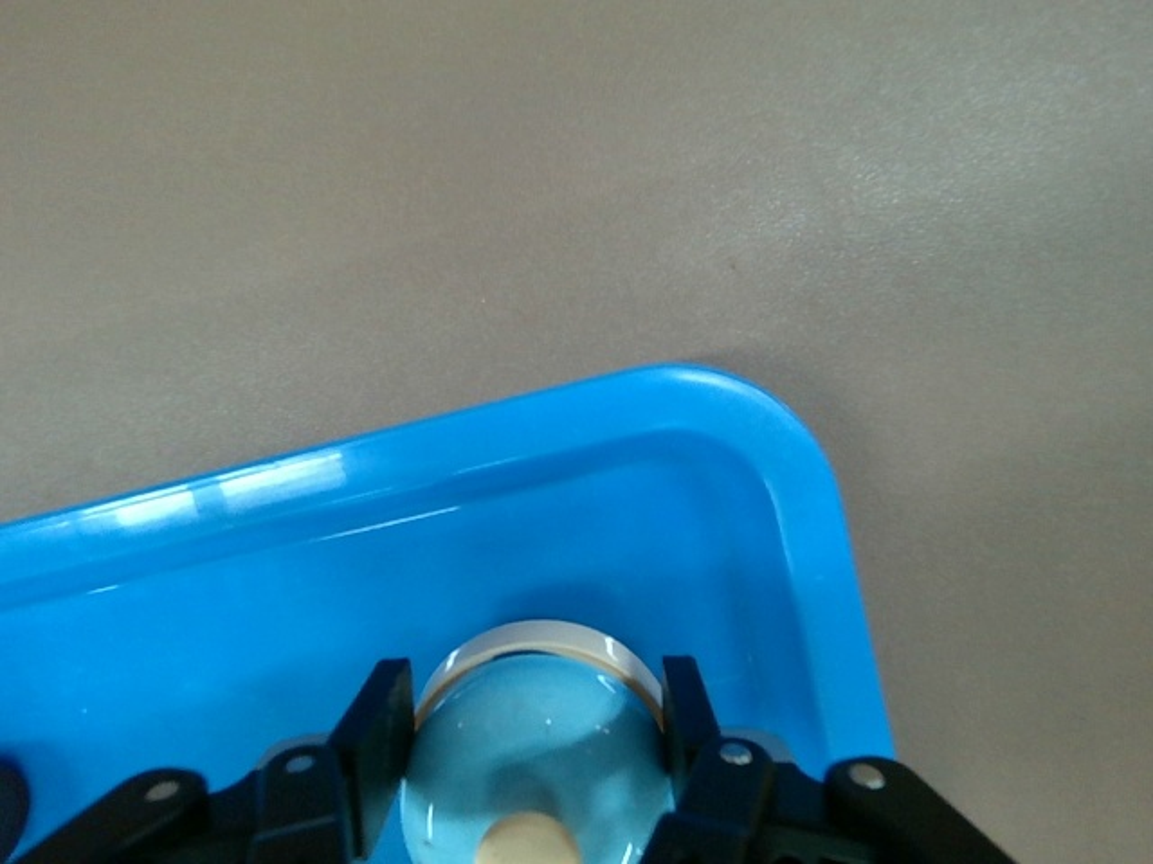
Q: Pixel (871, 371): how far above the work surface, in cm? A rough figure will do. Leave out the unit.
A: 0
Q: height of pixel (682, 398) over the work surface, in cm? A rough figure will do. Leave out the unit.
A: 3
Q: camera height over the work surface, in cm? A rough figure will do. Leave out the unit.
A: 18
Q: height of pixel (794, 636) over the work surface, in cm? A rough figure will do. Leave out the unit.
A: 3
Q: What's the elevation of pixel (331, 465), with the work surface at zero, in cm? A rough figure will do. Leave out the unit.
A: 3
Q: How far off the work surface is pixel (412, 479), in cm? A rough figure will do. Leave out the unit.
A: 3
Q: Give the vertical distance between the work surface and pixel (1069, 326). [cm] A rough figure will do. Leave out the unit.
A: 0
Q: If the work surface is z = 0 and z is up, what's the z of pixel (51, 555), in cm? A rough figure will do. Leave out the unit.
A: 3
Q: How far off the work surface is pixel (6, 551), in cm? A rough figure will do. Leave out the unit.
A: 3
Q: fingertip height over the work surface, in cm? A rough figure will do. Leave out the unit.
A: 3
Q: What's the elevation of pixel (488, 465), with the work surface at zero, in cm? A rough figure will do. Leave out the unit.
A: 3
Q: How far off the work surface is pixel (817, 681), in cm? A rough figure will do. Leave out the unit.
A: 3
